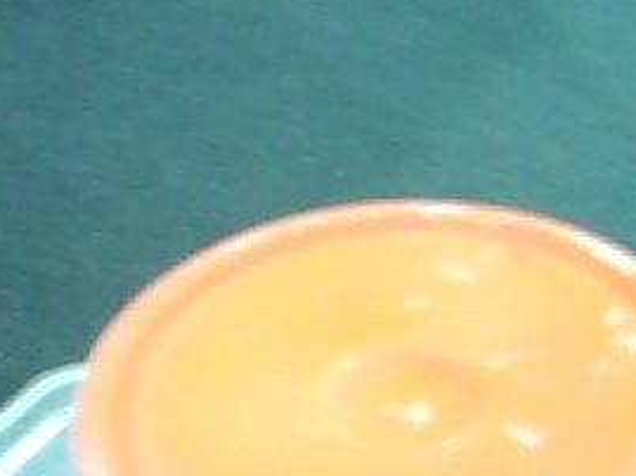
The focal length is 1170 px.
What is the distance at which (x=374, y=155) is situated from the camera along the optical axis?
1.220 feet

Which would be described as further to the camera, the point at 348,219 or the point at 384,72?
the point at 384,72

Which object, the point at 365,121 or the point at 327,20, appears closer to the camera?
the point at 365,121

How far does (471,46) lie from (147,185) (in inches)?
5.86

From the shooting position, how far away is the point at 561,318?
0.267 feet

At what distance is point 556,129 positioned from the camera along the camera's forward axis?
394 millimetres

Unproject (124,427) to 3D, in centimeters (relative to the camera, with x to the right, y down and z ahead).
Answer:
(-1.2, 1.2, 7.6)

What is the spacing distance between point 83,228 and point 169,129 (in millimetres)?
57

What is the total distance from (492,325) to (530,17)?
1.292ft

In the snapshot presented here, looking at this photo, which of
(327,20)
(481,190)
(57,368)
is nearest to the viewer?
(57,368)

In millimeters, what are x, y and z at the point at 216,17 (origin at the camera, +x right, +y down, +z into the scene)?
(-37, -80, 435)

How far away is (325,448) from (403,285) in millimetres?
17

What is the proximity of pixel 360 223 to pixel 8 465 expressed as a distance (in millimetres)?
192

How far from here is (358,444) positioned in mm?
74

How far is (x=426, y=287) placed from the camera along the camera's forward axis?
0.085 metres

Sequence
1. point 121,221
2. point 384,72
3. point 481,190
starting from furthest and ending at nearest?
point 384,72 → point 481,190 → point 121,221

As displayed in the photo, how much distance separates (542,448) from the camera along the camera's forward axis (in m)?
0.072

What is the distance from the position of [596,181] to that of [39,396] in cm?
19.0

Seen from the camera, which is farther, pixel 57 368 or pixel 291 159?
pixel 291 159

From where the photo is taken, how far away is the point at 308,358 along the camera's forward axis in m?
0.080

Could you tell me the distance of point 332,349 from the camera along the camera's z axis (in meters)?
0.081

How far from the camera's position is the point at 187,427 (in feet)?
0.247

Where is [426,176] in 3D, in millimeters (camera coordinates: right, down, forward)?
(34, -19, 365)
